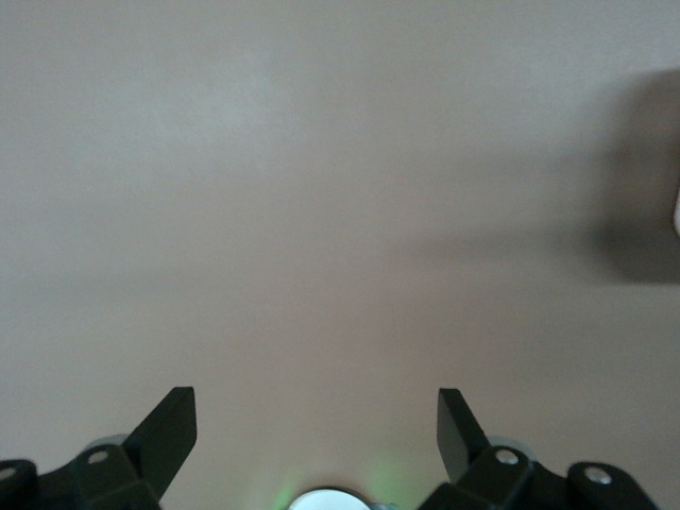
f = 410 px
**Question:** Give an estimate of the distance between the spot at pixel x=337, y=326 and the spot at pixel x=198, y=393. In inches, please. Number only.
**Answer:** 9.9

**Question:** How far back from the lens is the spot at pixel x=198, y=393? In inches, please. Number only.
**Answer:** 25.2

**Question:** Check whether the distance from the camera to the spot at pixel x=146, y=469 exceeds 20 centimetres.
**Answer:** No

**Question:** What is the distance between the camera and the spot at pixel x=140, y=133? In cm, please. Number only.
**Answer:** 53.2

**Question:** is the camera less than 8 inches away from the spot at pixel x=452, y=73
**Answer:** No

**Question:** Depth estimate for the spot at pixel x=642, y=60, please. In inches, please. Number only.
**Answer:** 18.2

